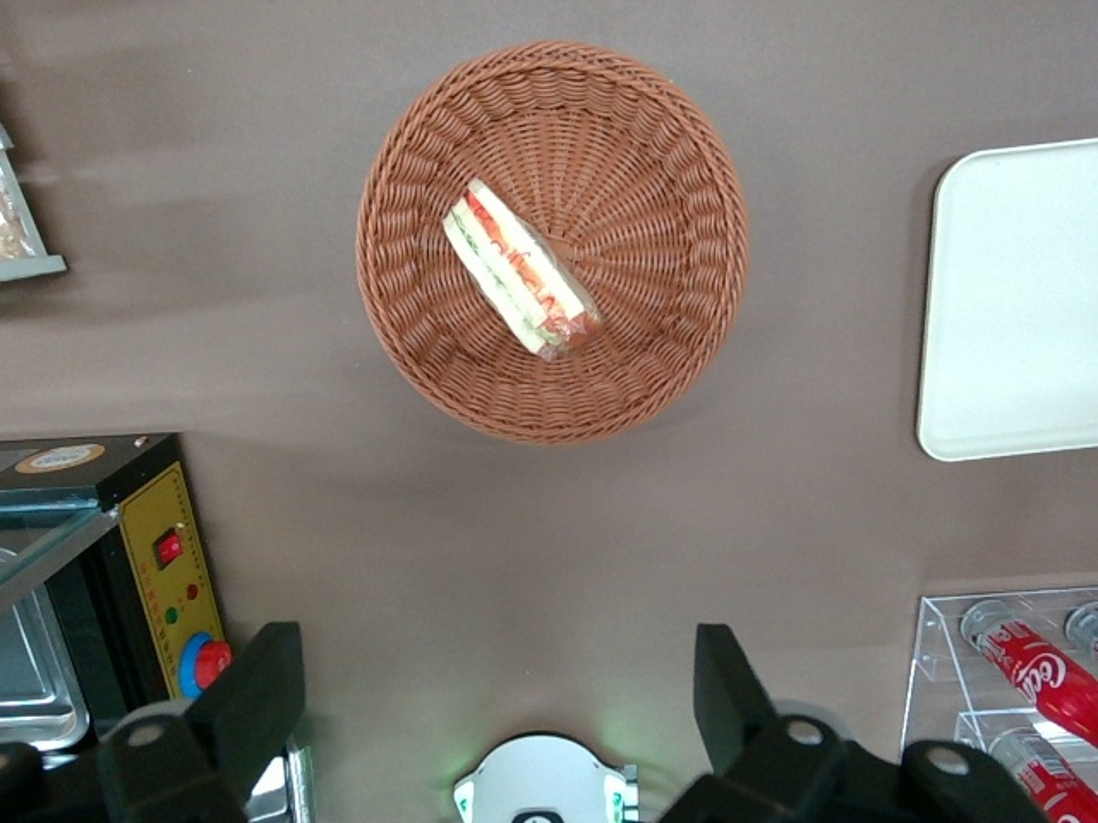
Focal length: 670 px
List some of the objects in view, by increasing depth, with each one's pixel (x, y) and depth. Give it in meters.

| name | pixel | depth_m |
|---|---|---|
| wrapped sandwich | [551, 314] | 0.442 |
| brown wicker basket | [637, 192] | 0.523 |
| red soda bottle | [1059, 688] | 0.552 |
| white tray | [1011, 348] | 0.581 |
| red soda bottle | [1035, 763] | 0.633 |
| clear plastic bin | [954, 693] | 0.701 |

